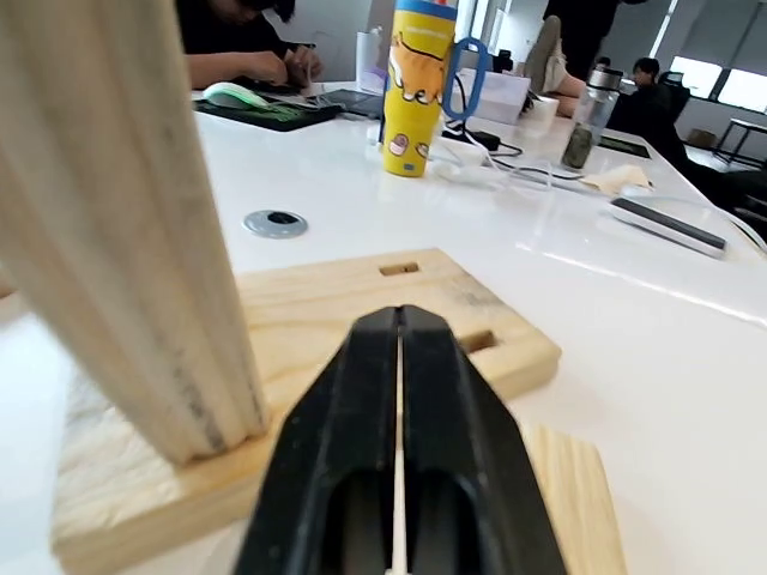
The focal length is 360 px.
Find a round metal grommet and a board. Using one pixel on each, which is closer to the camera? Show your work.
Round metal grommet: pixel (272, 224), depth ≈ 34.1 cm
Board: pixel (128, 506), depth ≈ 11.5 cm
Depths: 11.5 < 34.1
Closer to the camera: board
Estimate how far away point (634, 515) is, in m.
0.163
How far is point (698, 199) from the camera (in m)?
0.718
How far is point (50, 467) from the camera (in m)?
0.138
